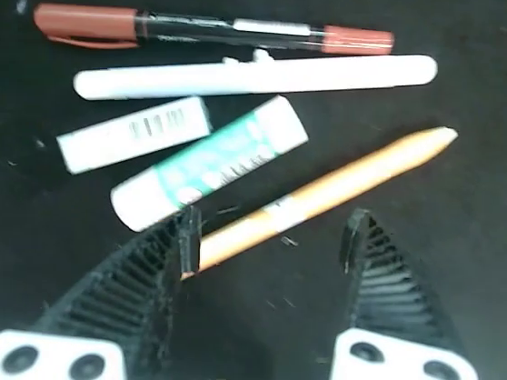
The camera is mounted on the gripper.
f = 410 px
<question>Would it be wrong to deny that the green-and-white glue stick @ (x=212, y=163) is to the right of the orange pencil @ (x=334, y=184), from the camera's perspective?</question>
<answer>no</answer>
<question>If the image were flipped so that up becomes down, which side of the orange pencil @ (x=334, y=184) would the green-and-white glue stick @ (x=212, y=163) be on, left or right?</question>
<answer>left</answer>
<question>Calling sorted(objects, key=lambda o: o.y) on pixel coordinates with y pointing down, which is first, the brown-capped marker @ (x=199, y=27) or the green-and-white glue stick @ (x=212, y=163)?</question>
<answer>the brown-capped marker</answer>
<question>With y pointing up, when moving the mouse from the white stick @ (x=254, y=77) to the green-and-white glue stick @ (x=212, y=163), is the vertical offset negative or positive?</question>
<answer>negative</answer>
